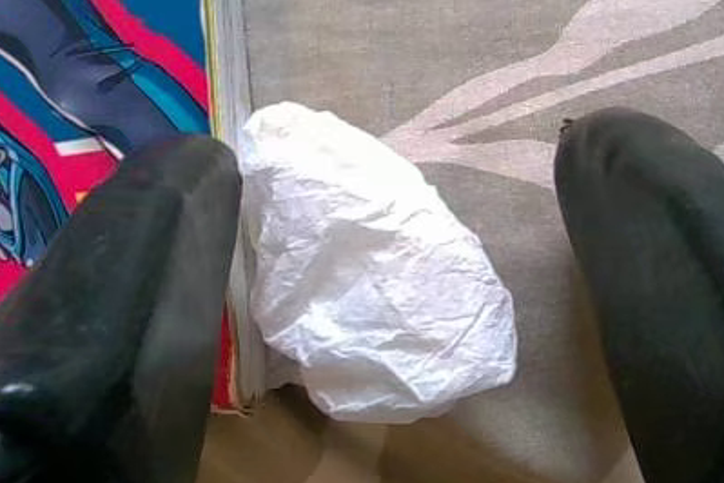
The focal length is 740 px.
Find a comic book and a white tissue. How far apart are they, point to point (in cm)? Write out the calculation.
Comic book: pixel (15, 35), depth ≈ 12.2 cm
White tissue: pixel (378, 293), depth ≈ 9.9 cm
Gap in the image plane ≈ 7.4 cm
Depth gap = 12.2 − 9.9 = 2.3 cm
Total distance = √(gap in the image plane² + depth gap²) = √(7.4² + 2.3²) = 7.7 cm
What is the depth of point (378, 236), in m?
0.099
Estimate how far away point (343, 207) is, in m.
0.101
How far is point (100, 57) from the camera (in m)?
0.120
